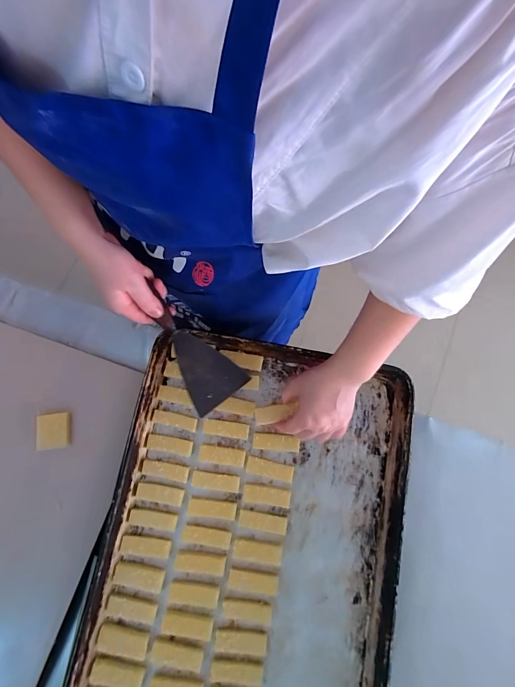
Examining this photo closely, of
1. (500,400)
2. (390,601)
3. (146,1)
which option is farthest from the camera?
(500,400)

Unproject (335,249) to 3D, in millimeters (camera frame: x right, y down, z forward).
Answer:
(62, -74, 260)

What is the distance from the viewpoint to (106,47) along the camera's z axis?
15.5 cm

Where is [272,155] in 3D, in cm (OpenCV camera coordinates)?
(0.9, -10.8, 19.0)

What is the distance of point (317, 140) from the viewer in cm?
18.3

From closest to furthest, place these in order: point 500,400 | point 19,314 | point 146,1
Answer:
point 146,1 → point 19,314 → point 500,400

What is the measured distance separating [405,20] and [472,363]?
84.66 inches

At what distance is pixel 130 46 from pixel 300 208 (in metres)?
0.13

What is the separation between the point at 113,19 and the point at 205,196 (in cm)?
8.8

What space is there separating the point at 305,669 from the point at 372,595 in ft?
0.45

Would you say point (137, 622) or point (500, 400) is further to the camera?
point (500, 400)

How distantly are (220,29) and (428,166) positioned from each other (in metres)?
0.12

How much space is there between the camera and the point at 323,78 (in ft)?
0.52

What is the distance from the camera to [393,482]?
491mm

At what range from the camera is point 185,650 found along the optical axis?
466mm

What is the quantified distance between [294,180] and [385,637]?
1.835 feet

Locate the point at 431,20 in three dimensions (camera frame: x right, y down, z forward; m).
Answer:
(0.072, -0.134, 0.136)

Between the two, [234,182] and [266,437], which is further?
[266,437]

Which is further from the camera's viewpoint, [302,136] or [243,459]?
[243,459]

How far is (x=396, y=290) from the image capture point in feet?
1.09

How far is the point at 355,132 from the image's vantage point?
174 mm

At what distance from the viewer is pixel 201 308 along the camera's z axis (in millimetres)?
520

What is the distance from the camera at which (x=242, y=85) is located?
0.488 feet
